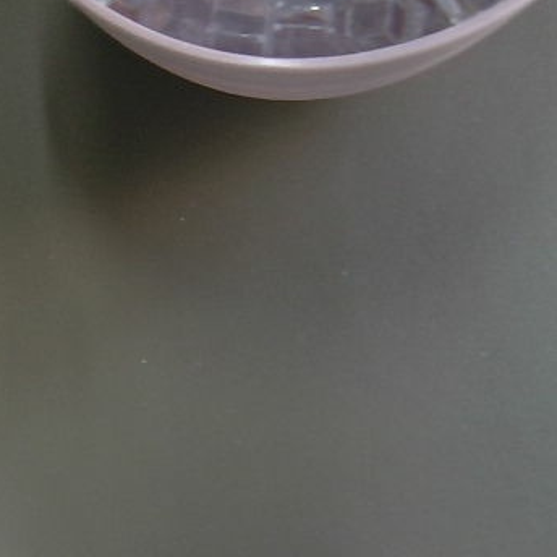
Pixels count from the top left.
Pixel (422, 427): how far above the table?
Approx. 0.0cm.

